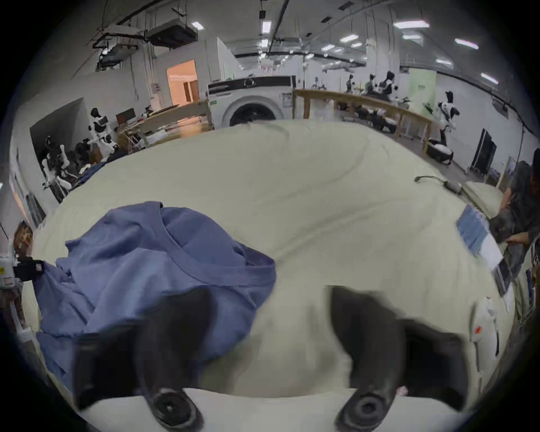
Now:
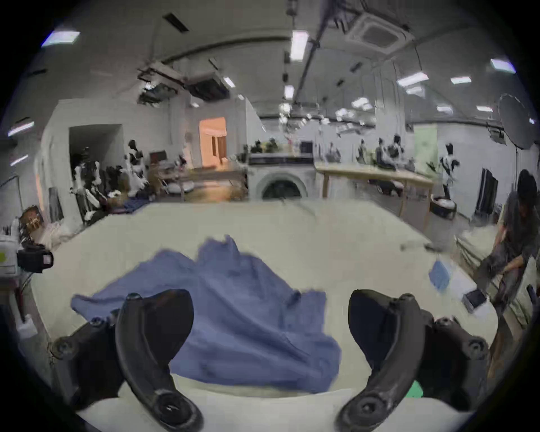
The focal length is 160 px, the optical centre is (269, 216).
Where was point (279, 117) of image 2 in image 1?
[258, 55]
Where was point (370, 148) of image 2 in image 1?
[360, 83]
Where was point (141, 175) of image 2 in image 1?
[109, 140]
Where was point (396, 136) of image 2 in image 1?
[390, 73]
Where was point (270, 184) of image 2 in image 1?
[238, 111]
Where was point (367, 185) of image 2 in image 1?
[356, 118]
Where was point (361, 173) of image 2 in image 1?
[350, 97]
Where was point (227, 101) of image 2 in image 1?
[195, 44]
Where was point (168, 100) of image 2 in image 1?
[130, 58]
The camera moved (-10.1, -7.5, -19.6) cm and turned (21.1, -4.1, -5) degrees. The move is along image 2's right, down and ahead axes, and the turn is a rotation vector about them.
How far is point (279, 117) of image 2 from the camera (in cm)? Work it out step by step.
In image 1: (258, 55)
Lens distortion: too large to triangulate
Estimated depth ≈ 679.3 cm
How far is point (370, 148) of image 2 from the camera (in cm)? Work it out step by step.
In image 1: (360, 83)
Lens distortion: too large to triangulate
Estimated depth ≈ 527.5 cm
